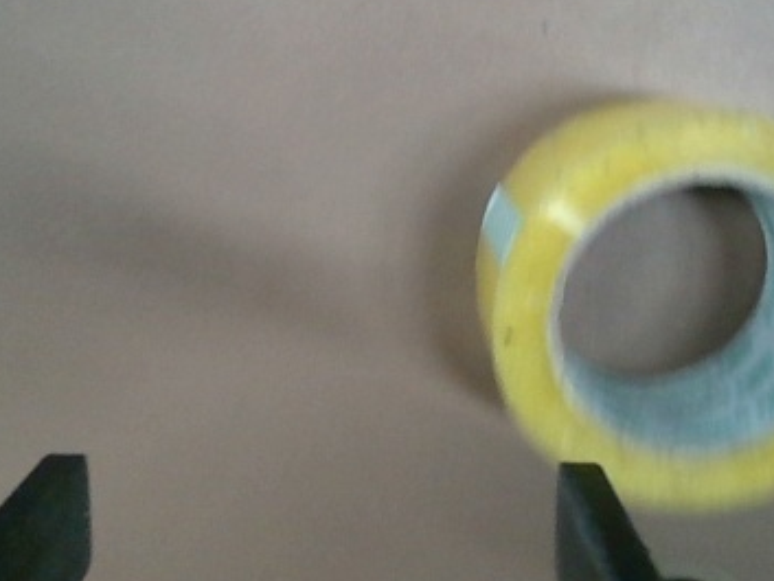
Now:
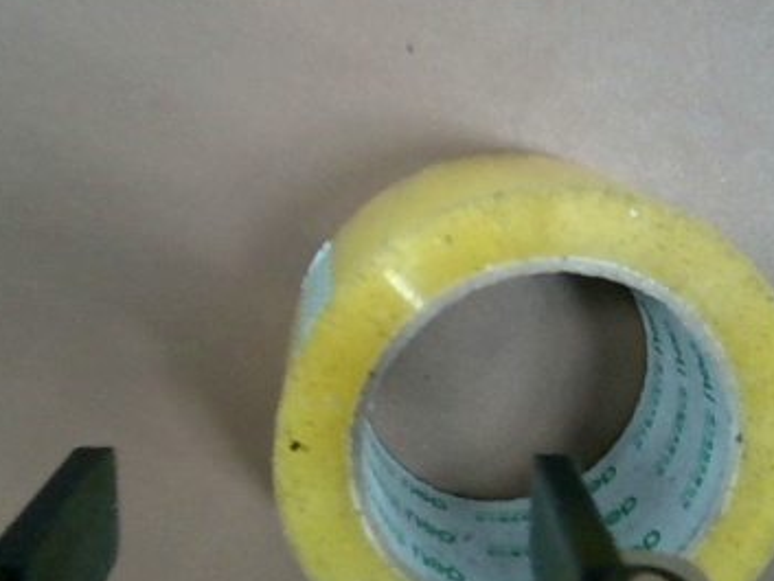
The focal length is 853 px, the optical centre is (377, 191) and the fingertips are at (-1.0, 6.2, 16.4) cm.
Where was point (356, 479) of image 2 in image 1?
[555, 358]
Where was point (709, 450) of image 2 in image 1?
out of view
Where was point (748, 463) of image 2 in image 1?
out of view
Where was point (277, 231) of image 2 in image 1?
[455, 184]
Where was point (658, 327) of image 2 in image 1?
[773, 218]
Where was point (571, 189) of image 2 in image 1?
[694, 118]
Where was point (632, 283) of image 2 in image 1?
[749, 186]
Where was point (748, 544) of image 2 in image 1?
out of view
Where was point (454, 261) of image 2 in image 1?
[611, 185]
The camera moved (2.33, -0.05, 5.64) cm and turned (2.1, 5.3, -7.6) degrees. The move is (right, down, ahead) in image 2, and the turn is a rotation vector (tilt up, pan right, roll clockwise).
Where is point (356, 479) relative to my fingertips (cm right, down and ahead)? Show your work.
Match in image 1: (555, 358)
Lens distortion: small
Without the rotation = (555, 358) rotated by (-2.1, -5.3, 7.6) degrees = (450, 405)
Parallax in x = 450 − 356 = 94 px
Pixels from centre = 450 − 377 = 73 px
Depth = (focal length × move right − pixels from centre × move ahead) ÷ parallax = (853 × 2.33 − 73 × 5.64) ÷ 94 = (1987.49 − 411.72) ÷ 94 = 1575.77 ÷ 94 = 16.8 cm
Right of the camera = (x − centre x) × depth ÷ focal length = (356 − 377) × 16.8 ÷ 853 = -0.4 cm
Down from the camera = (y − centre y) × depth ÷ focal length = (479 − 191) × 16.8 ÷ 853 = 5.7 cm
From the fingertips = (right, down, depth) − fingertips = (-0.4, 5.7, 16.8) − (-1.0, 6.2, 16.4) = (0.6, -0.5, 0.4) cm
Between the fingers? yes
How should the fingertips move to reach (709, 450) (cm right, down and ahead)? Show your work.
Match in image 1: out of view, so can't triangulate
Depth ≈ 17.0 cm
Right of the camera = (x − centre x) × depth ÷ focal length = (709 − 377) × 17.0 ÷ 853 = 6.6 cm
Down from the camera = (y − centre y) × depth ÷ focal length = (450 − 191) × 17.0 ÷ 853 = 5.2 cm
From the fingertips = (right, down, depth) − fingertips = (6.6, 5.2, 17.0) − (-1.0, 6.2, 16.4) = (7.6, -1.0, 0.6) cm
Between the fingers? no
